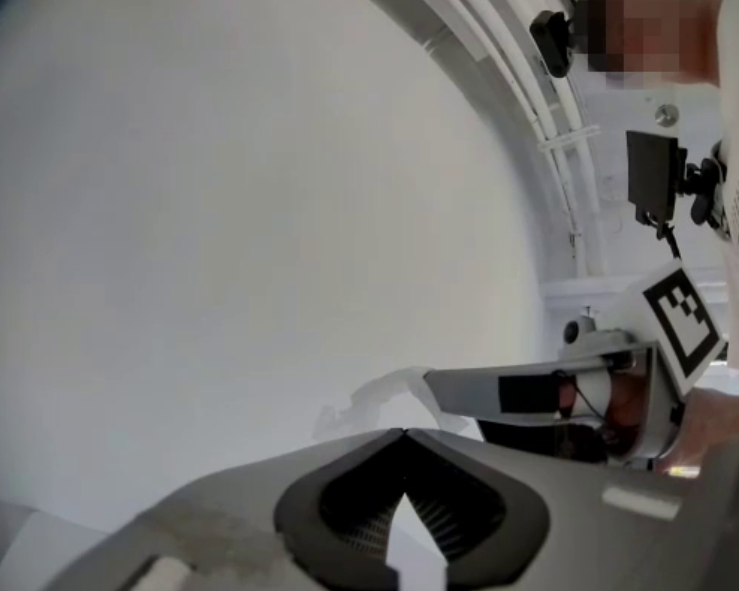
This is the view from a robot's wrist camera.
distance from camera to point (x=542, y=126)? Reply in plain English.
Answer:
Depth: 102.1 cm.
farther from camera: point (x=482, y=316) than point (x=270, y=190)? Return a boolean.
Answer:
true
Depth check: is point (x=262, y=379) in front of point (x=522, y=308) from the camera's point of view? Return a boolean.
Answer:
true
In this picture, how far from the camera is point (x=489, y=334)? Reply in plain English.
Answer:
Close to 90.6 cm.
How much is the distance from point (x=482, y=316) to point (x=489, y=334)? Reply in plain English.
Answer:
Around 11.0 cm.
